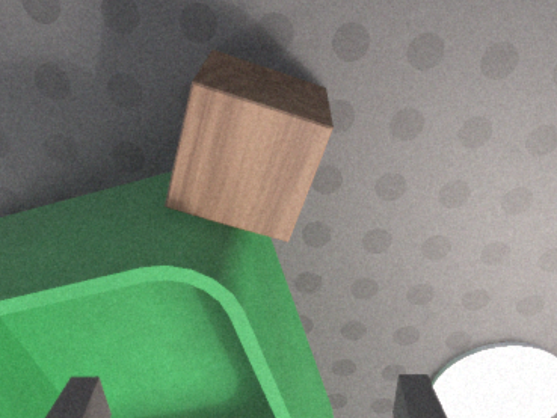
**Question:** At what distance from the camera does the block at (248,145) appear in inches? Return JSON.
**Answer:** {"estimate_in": 7.6}

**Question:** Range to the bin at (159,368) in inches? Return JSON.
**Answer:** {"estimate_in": 12.8}

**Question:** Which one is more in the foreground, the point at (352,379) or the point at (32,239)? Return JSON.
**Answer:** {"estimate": "point at (32,239)"}

